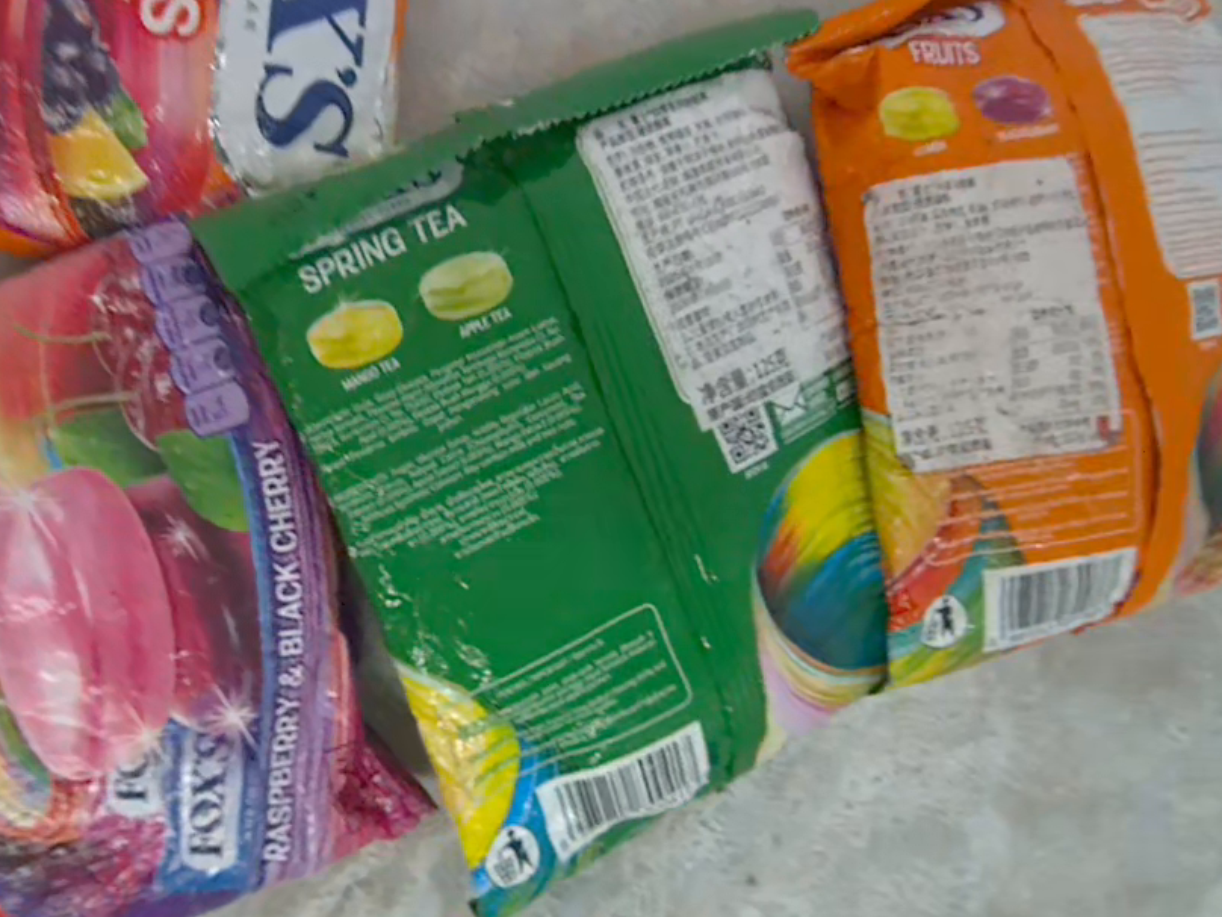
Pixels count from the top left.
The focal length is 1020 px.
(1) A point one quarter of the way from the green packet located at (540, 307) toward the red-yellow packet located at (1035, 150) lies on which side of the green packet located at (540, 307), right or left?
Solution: Right
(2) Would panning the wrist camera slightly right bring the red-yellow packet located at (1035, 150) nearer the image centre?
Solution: Yes
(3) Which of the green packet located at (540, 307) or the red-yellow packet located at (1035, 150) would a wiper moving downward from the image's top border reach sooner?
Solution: The red-yellow packet
